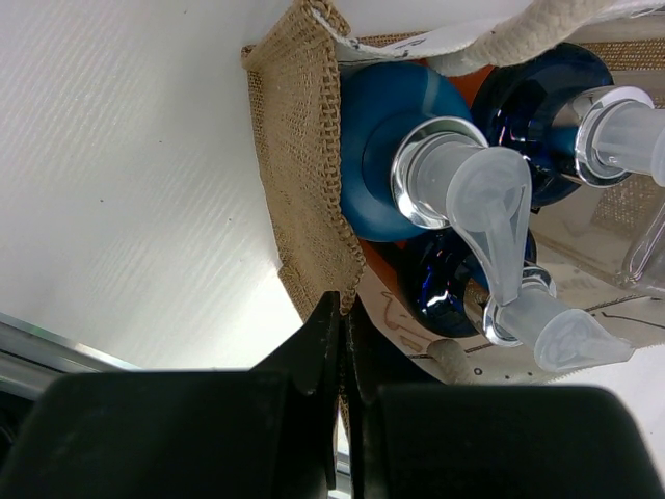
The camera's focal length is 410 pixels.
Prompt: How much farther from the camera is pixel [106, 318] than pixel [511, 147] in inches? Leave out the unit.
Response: 5.0

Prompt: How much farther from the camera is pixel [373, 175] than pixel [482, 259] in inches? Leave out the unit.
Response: 0.8

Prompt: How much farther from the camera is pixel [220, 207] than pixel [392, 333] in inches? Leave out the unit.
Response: 3.3

